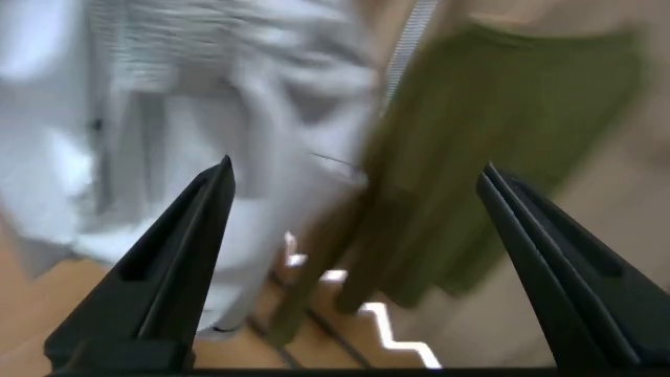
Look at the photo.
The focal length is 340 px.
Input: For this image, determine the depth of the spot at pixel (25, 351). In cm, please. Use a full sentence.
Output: The camera is separated from the spot at pixel (25, 351) by 78.7 centimetres.
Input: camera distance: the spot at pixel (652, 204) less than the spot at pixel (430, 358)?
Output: yes
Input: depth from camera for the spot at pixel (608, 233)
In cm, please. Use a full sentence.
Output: The z-distance from the camera to the spot at pixel (608, 233) is 66.2 centimetres.
